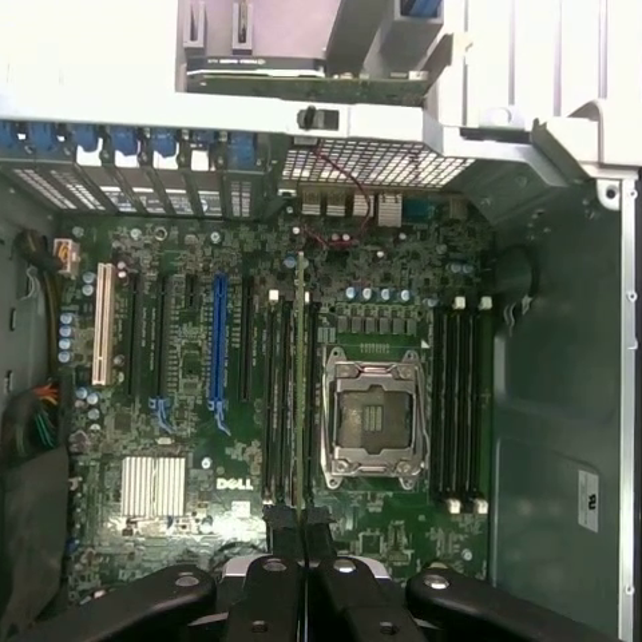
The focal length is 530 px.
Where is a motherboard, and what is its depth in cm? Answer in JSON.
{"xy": [318, 415], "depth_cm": 38.5}
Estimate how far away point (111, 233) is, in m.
0.38
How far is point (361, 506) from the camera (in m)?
0.39
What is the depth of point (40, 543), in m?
0.31
